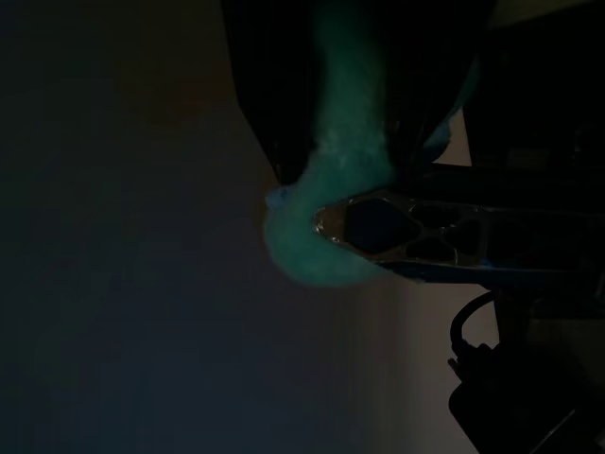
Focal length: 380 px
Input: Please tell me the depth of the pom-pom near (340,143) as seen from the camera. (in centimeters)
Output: About 7.8 centimeters.
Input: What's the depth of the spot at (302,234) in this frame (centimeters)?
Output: About 9.2 centimeters.
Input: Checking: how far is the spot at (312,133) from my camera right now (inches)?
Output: About 3.0 inches.
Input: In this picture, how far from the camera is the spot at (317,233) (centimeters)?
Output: About 9.1 centimeters.
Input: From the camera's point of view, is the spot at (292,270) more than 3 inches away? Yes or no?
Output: Yes.
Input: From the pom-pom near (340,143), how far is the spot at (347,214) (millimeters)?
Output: About 17 millimeters.
